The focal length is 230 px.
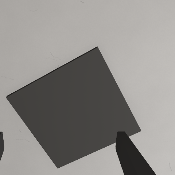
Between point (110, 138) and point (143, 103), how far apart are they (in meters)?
0.034

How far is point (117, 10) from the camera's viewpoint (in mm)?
138

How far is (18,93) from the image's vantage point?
0.491ft

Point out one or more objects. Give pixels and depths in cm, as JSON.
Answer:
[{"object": "tile", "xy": [74, 109], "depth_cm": 15.7}]

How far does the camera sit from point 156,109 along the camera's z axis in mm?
166

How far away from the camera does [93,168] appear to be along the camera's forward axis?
18.2 cm

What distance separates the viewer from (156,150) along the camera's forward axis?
180 millimetres

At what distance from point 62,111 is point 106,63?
4.5cm

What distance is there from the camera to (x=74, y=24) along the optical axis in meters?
0.139

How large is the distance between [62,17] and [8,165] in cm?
12.0

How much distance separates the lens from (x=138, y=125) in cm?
16.6

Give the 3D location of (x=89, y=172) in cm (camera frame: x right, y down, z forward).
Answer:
(0.1, 6.8, 18.3)

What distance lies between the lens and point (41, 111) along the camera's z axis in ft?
0.512

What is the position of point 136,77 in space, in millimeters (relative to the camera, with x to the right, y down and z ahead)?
(32, -7, 156)
